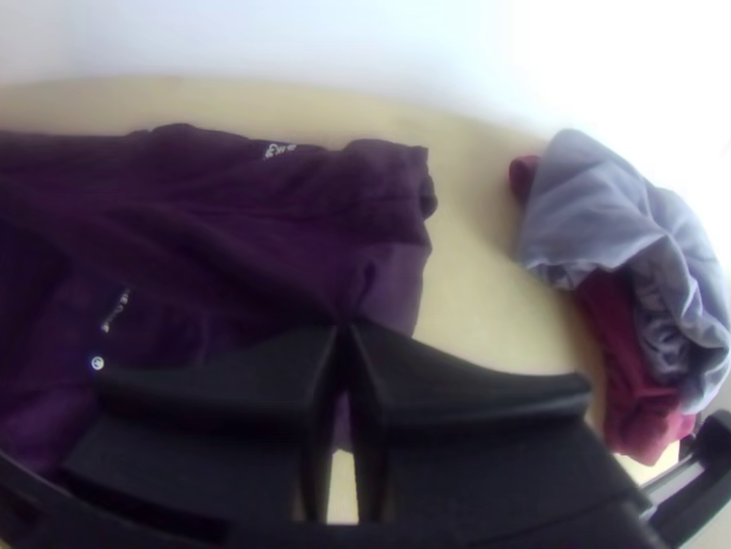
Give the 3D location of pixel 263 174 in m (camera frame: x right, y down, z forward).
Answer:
(-0.076, -0.074, 0.246)

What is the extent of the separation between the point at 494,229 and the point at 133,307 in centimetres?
28.6

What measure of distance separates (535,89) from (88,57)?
0.806 metres

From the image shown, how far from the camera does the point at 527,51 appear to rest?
0.359 meters

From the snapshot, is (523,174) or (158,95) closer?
(523,174)

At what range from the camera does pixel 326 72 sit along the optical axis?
447 mm

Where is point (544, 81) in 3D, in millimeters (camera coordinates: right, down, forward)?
(261, -263, 393)

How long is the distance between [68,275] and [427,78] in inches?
19.21

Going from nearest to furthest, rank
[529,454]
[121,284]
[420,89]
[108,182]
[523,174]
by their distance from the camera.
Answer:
[529,454]
[121,284]
[108,182]
[523,174]
[420,89]

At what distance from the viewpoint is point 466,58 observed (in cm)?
39.2

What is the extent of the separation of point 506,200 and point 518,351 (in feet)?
0.461

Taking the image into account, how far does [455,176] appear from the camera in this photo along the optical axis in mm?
306

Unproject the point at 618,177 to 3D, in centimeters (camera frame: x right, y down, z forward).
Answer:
(21.0, -7.2, 22.3)

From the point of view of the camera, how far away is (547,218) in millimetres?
240

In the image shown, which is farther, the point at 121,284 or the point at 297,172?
the point at 297,172

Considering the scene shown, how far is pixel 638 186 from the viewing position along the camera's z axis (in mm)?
221

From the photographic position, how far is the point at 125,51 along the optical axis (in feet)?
1.352

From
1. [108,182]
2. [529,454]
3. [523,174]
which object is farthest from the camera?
[523,174]

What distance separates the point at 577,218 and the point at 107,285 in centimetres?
34.1

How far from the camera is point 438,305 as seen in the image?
0.246 m

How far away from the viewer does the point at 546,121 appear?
45.0 centimetres

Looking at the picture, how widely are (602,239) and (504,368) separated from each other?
112 mm
